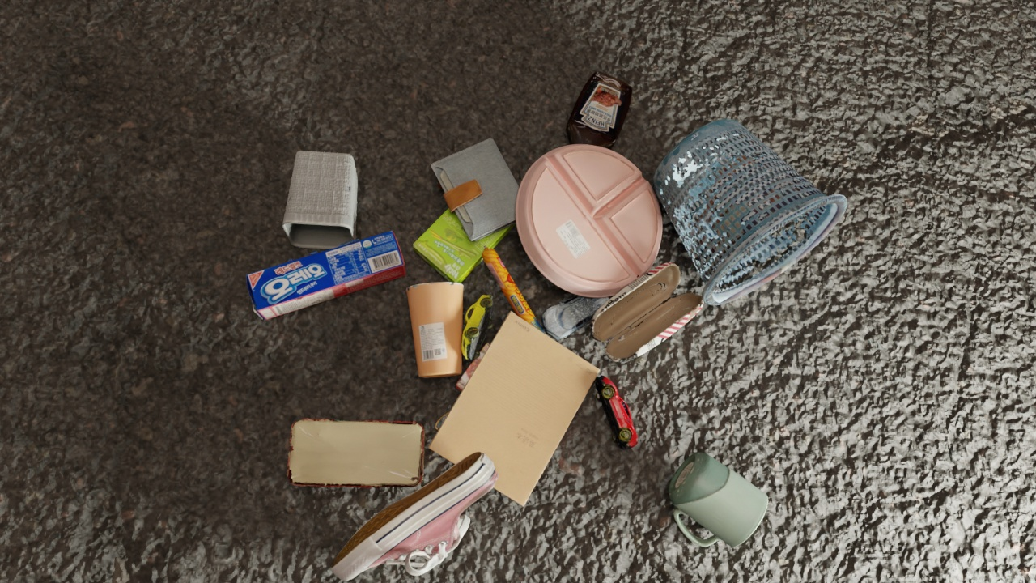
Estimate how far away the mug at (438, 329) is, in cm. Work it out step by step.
Endpoints: (435, 282), (435, 377)
Real size: about 13.0 cm
Apparent size = 377 - 282 = 95 px
Focal length: about 740 px
Distance = focal length * real size / apparent size = 740 * 13.0 / 95 = 101.3 cm
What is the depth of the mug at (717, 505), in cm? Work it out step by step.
Endpoints: (672, 476), (751, 535)
Real size: about 13.2 cm
Apparent size = sqrt((751 - 672)^2 + (535 - 476)^2) = 99 px
Distance = focal length * real size / apparent size = 740 * 13.2 / 99 = 98.7 cm
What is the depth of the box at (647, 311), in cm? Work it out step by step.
Endpoints: (592, 336), (680, 271)
Real size: about 15.3 cm
Apparent size = sqrt((680 - 592)^2 + (336 - 271)^2) = 109 px
Distance = focal length * real size / apparent size = 740 * 15.3 / 109 = 103.9 cm
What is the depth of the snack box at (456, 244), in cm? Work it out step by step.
Endpoints: (508, 225), (454, 282)
Real size: about 11.3 cm
Apparent size = sqrt((508 - 454)^2 + (282 - 225)^2) = 79 px
Distance = focal length * real size / apparent size = 740 * 11.3 / 79 = 105.8 cm
